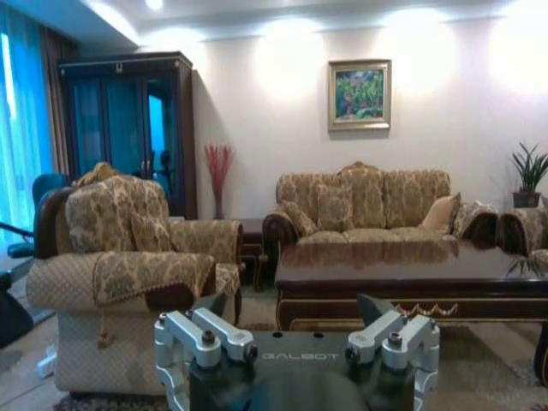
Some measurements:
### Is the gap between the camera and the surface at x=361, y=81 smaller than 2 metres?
No.

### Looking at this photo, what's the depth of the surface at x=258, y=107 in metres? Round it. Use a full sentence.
Measured from the camera, the surface at x=258, y=107 is 3.6 metres away.

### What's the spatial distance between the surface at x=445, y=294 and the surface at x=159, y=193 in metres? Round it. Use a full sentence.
A string stretched from the surface at x=445, y=294 to the surface at x=159, y=193 would measure 2.1 metres.

